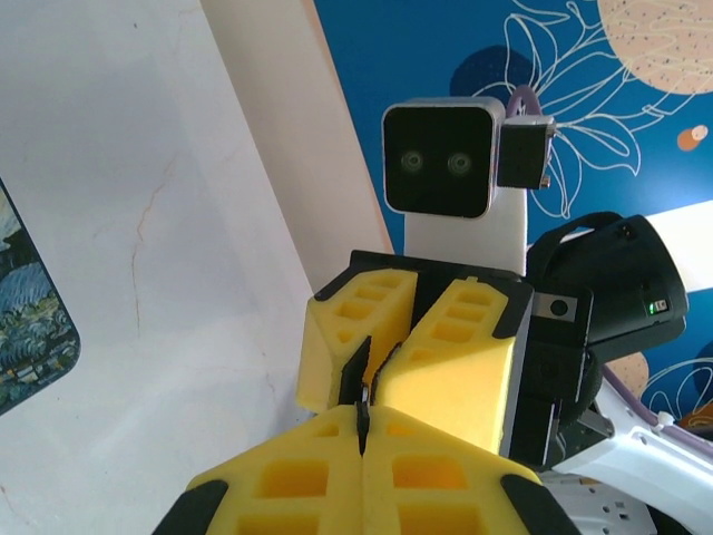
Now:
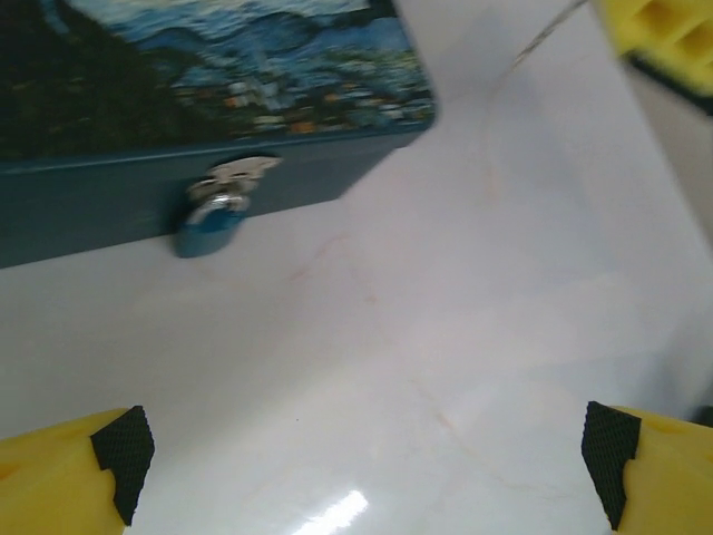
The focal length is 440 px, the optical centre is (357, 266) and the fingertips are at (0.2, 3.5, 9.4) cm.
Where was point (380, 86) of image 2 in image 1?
[14, 353]
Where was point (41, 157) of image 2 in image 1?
out of view
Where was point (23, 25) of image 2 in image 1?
out of view
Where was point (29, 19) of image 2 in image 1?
out of view
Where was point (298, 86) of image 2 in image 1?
out of view
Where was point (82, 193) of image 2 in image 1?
out of view
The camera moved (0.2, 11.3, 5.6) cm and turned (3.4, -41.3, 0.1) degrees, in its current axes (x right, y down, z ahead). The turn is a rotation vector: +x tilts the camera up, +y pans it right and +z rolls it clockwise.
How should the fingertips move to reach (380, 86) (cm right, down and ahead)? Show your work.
Same point in image 1: (14, 353)
Lens distortion: small
With the camera's turn undone = (14, 353) rotated by (-3.4, 41.3, -0.1) degrees = (382, 360)
Shift in y = 360 − 86 = 274 px
Pixels from centre = 360 − 266 = 94 px
Depth = (focal length × move down − pixels from centre × move ahead) ÷ shift = (440 × 11.3 − 94 × 5.6) ÷ 274 = (4972 − 526.4) ÷ 274 = 4445.6 ÷ 274 = 16.2 cm
Right of the camera = (x − centre x) × depth ÷ focal length = (380 − 357) × 16.2 ÷ 440 = 0.8 cm
Down from the camera = (y − centre y) × depth ÷ focal length = (86 − 266) × 16.2 ÷ 440 = -6.6 cm
Offset = (right, down, depth) − fingertips = (0.8, -6.6, 16.2) − (0.2, 3.5, 9.4) = (0.6, -10.1, 6.8) cm
If I closed now, would that point be between the fingertips? no
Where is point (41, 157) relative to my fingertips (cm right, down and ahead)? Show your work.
Same point in image 1: out of view, so can't triangulate
Estimated depth ≈ 9.8 cm
Right of the camera = (x − centre x) × depth ÷ focal length = (41 − 357) × 9.8 ÷ 440 = -7.0 cm
Down from the camera = (y − centre y) × depth ÷ focal length = (157 − 266) × 9.8 ÷ 440 = -2.4 cm
Offset = (right, down, depth) − fingertips = (-7.0, -2.4, 9.8) − (0.2, 3.5, 9.4) = (-7.2, -5.9, 0.4) cm
If I closed now, would that point be between the fingertips? no
